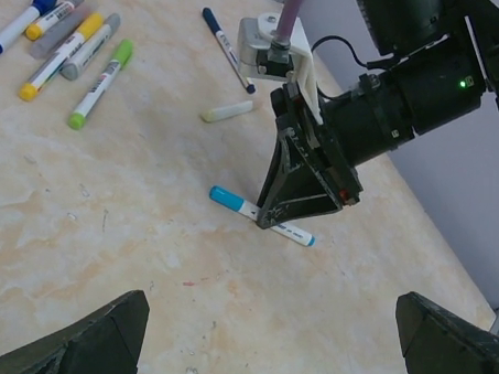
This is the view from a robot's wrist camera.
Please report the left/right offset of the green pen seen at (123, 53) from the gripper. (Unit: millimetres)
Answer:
140 to the left
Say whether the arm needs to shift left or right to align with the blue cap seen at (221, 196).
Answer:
left
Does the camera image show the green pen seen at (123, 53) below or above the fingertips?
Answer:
above
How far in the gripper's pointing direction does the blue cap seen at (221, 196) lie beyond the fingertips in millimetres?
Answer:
201
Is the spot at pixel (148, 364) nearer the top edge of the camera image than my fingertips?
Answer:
no
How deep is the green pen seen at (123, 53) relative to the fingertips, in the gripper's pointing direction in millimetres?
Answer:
311
